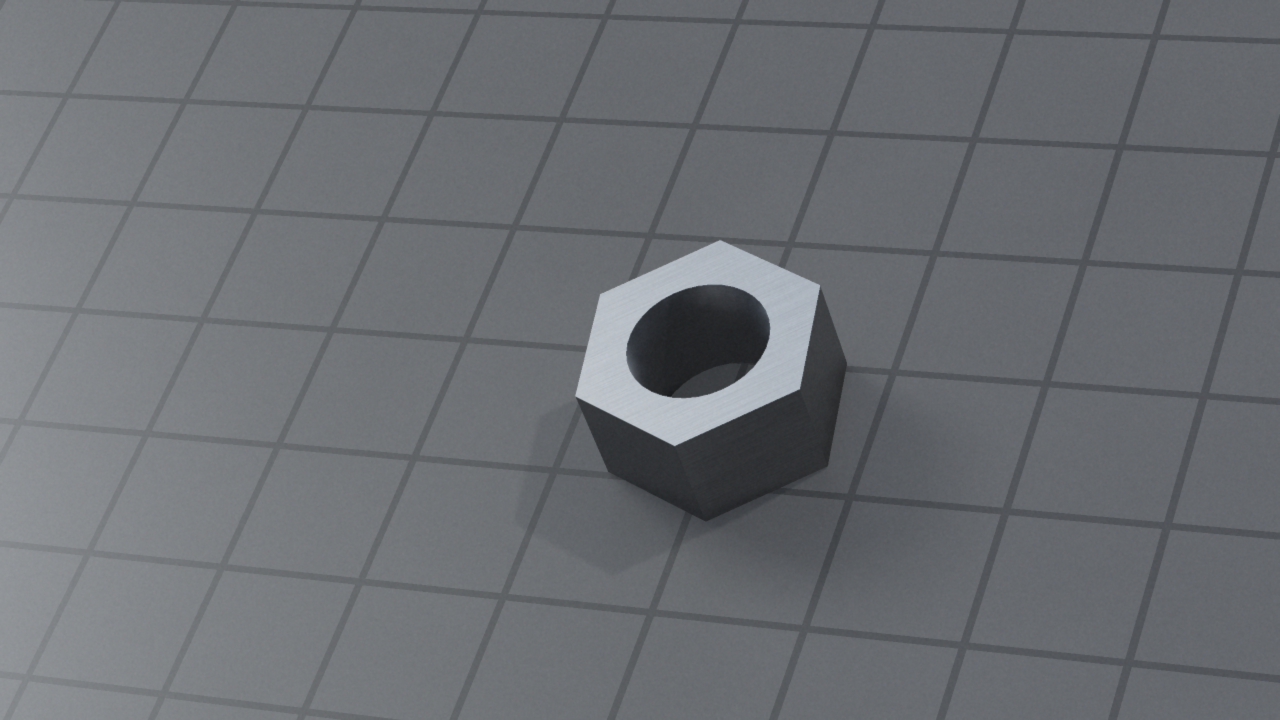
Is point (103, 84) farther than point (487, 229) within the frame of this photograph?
Yes

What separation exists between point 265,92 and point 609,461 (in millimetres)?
132

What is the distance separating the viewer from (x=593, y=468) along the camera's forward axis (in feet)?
2.053

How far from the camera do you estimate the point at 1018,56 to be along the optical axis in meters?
0.663

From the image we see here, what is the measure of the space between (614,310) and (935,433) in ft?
0.189

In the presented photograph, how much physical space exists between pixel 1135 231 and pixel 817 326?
0.198 ft

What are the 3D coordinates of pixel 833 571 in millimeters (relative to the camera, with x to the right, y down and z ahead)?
(31, 34, 598)

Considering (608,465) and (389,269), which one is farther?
(389,269)

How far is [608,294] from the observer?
623mm

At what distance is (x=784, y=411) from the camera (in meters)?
0.600

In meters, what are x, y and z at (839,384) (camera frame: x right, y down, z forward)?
(0.033, 0.004, 0.620)

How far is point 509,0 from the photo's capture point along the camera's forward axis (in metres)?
0.710

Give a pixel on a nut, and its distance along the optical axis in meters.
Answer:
(698,336), 0.627 meters

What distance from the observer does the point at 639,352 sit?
619mm

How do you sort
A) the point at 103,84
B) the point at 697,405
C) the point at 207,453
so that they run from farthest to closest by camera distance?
the point at 103,84 > the point at 207,453 > the point at 697,405

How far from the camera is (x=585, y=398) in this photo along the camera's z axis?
0.609 meters

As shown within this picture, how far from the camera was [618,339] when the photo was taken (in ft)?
2.019

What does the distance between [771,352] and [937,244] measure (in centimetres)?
4.9
